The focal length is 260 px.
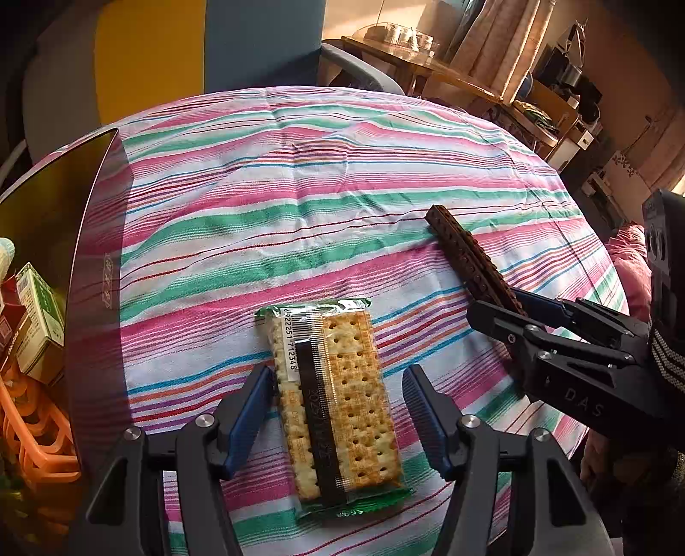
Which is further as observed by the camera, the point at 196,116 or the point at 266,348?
the point at 196,116

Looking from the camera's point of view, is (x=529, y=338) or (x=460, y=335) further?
(x=460, y=335)

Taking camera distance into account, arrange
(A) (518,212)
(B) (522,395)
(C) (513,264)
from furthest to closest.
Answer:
(A) (518,212), (C) (513,264), (B) (522,395)

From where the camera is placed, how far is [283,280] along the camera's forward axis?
151 millimetres

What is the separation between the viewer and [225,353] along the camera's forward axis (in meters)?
0.124

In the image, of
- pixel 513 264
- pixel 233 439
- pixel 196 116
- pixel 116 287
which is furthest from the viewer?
pixel 196 116

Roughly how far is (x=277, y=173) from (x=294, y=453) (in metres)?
0.192

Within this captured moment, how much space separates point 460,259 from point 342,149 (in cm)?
15.1

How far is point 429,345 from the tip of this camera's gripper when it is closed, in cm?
5.7

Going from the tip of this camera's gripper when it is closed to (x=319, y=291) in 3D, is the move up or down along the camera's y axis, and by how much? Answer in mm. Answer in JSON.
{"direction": "up", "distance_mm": 39}

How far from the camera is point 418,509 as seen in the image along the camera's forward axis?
0.325ft

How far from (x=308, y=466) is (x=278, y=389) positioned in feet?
0.126

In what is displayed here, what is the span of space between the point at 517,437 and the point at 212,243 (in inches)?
7.29

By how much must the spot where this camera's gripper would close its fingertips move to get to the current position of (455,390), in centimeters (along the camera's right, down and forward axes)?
(6.9, 1.8, 0.4)

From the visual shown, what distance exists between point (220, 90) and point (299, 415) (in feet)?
2.993

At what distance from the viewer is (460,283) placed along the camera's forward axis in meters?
0.174

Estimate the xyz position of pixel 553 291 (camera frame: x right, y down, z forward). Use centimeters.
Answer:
(21.8, -0.8, 19.8)

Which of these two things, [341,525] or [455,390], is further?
[455,390]

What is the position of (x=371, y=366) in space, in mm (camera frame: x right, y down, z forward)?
(16, 31, 116)

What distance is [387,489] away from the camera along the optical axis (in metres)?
0.088

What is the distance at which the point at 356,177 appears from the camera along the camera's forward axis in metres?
0.211

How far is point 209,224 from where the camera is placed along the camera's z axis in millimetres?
155

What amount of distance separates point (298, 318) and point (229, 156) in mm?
174

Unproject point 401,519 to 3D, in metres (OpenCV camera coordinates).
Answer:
(0.033, 0.112, 0.096)

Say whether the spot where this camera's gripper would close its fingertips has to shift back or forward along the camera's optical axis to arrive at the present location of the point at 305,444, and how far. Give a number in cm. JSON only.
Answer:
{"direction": "back", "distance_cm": 3.6}

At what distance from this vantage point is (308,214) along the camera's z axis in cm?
17.9

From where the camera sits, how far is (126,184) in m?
0.150
